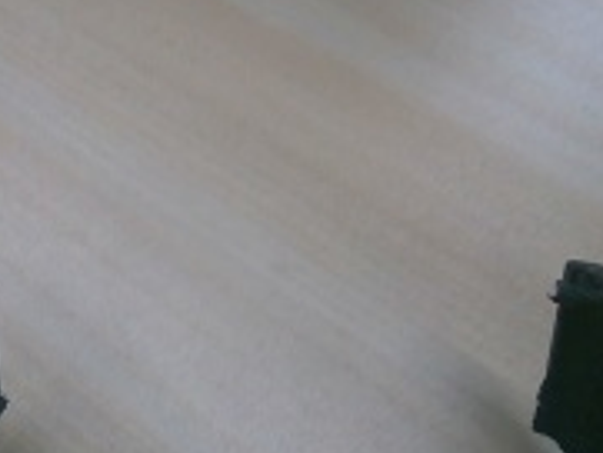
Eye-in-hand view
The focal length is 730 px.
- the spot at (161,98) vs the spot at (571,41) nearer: the spot at (161,98)
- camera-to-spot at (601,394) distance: 3 inches
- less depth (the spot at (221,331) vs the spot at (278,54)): the spot at (221,331)
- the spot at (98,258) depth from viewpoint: 5 inches
